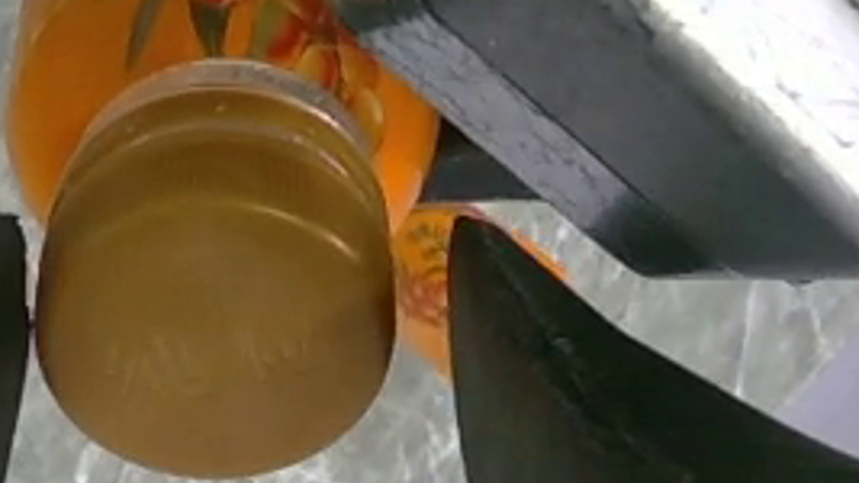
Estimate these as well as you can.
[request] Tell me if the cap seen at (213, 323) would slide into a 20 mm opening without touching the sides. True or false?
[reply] False.
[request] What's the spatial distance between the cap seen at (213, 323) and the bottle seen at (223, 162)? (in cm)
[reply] Looks like 1.7 cm.
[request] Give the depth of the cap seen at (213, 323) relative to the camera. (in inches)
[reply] 5.2 in, roughly.
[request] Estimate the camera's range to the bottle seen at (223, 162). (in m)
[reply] Somewhere near 0.132 m.
